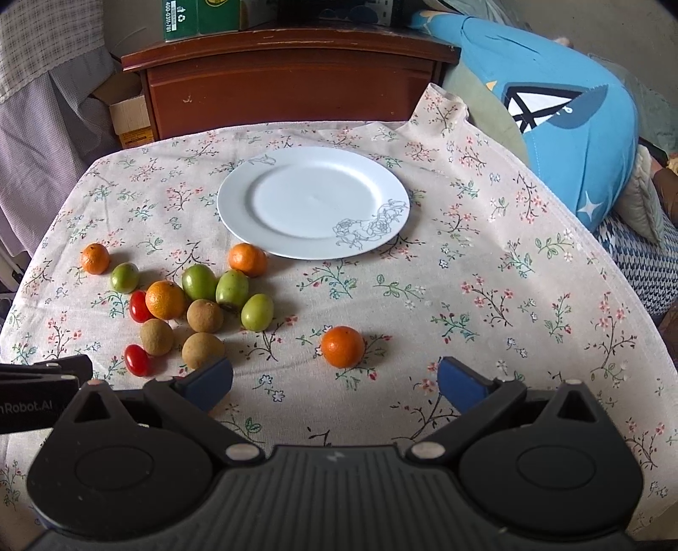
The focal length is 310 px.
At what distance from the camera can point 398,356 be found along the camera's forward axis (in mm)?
229

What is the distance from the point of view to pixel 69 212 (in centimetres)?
31.2

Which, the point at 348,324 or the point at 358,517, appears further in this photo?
the point at 348,324

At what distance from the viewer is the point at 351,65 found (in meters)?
0.374

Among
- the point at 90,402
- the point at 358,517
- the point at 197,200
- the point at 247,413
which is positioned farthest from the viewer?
the point at 197,200

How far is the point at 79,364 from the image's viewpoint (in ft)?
0.438

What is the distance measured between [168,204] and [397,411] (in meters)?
0.326

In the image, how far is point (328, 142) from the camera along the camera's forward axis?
0.426 meters

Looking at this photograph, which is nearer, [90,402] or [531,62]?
[90,402]

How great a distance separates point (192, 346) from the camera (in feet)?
0.651

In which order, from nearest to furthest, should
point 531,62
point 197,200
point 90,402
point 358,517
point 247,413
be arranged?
point 358,517, point 90,402, point 247,413, point 531,62, point 197,200

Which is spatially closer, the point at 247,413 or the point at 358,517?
the point at 358,517

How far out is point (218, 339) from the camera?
0.703 feet

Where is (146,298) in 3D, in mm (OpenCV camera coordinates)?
(-149, 11, 220)

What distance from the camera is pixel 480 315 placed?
10.17 inches

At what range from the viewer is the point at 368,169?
36.9 centimetres

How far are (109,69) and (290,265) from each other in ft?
2.274

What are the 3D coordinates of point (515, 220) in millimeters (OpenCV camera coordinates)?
(195, -69, 294)

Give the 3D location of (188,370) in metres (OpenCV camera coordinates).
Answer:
(-0.107, 0.063, 0.209)

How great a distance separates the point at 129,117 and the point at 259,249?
50.4 cm

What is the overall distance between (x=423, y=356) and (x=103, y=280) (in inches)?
12.15

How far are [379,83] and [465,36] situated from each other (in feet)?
0.511

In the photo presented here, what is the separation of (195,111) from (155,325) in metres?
0.358
